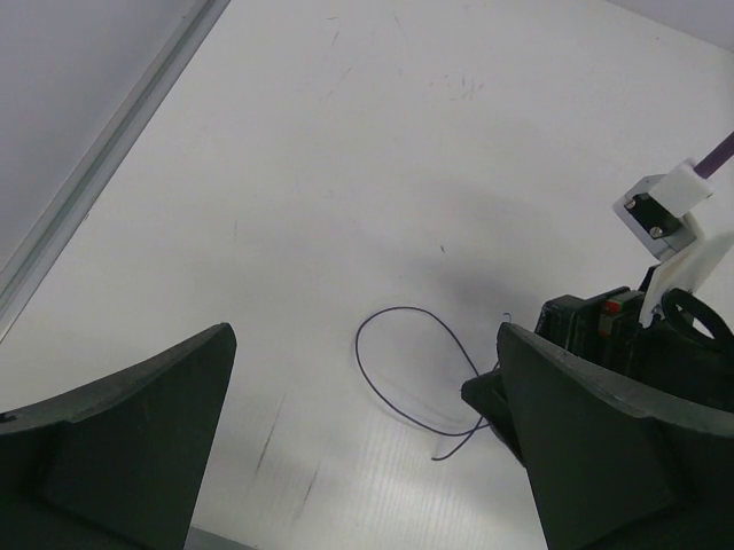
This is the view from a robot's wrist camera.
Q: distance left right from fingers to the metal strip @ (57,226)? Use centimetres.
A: I'd say 26 cm to the left.
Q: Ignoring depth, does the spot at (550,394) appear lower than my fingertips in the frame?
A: Yes.
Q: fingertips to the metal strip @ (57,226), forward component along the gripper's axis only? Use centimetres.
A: Still 21 cm.
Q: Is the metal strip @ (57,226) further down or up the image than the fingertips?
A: The metal strip @ (57,226) is further up in the image.
